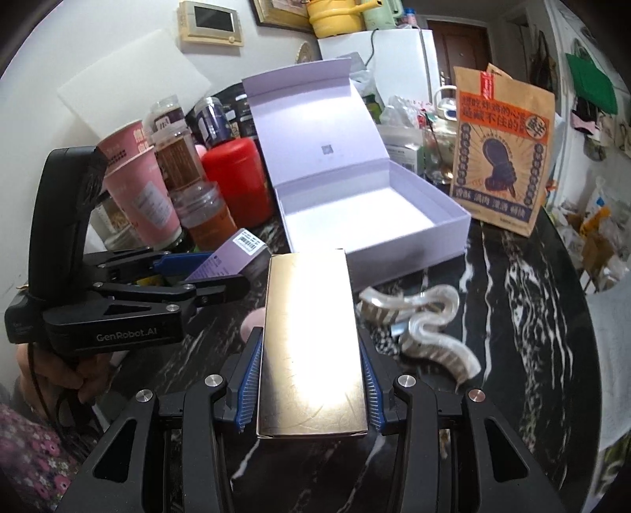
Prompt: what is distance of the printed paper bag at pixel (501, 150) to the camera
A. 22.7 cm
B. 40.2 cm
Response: A. 22.7 cm

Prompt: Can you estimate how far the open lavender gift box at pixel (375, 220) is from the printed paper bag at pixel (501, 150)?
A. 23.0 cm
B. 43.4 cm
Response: A. 23.0 cm

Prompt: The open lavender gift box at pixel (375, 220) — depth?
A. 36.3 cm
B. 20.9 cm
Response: A. 36.3 cm

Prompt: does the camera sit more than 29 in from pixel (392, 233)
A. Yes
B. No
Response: B. No

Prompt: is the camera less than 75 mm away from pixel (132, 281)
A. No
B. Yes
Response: A. No

